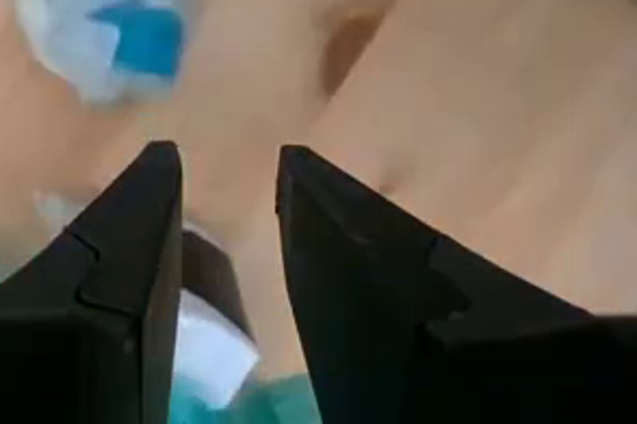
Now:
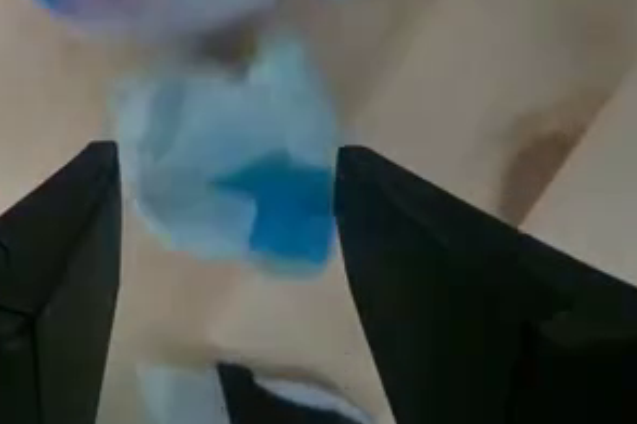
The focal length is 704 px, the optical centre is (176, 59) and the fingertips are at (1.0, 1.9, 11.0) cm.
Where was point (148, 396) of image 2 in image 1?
[42, 218]
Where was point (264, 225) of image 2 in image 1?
[125, 46]
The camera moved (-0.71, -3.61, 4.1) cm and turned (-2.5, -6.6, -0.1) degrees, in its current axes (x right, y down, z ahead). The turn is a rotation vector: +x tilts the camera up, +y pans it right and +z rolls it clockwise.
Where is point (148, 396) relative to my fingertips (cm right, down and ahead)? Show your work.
Same point in image 1: (42, 218)
Lens distortion: small
Corrected for the turn = (42, 218) rotated by (2.5, 6.6, 0.1) degrees = (125, 184)
Shift in y = 184 - 396 = -212 px
Pixels from centre = 184 - 59 = 125 px
Depth = (focal length * move down - pixels from centre * move ahead) / shift = (704 * (-3.61) - 125 * 4.1) / (-212) = (-2541.44 - 512.5) / (-212) = -3053.94 / (-212) = 14.4 cm
Right of the camera = (x - centre x) * depth / focal length = (148 - 176) * 14.4 / 704 = -0.6 cm
Down from the camera = (y - centre y) * depth / focal length = (396 - 59) * 14.4 / 704 = 6.9 cm
Offset = (right, down, depth) - fingertips = (-0.6, 6.9, 14.4) - (1.0, 1.9, 11.0) = (-1.6, 5.0, 3.4) cm
Between the fingers? no
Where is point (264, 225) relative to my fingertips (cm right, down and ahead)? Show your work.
Same point in image 1: (125, 46)
Lens distortion: small
Corrected for the turn = (125, 46) rotated by (2.5, 6.6, 0.1) degrees = (206, 15)
Shift in y = 15 - 225 = -210 px
Pixels from centre = 15 - 59 = -44 px
Depth = (focal length * move down - pixels from centre * move ahead) / shift = (704 * (-3.61) - (-44) * 4.1) / (-210) = (-2541.44 - (-180.4)) / (-210) = -2361.04 / (-210) = 11.2 cm
Right of the camera = (x - centre x) * depth / focal length = (264 - 176) * 11.2 / 704 = 1.4 cm
Down from the camera = (y - centre y) * depth / focal length = (225 - 59) * 11.2 / 704 = 2.6 cm
Offset = (right, down, depth) - fingertips = (1.4, 2.6, 11.2) - (1.0, 1.9, 11.0) = (0.4, 0.7, 0.2) cm
Between the fingers? yes
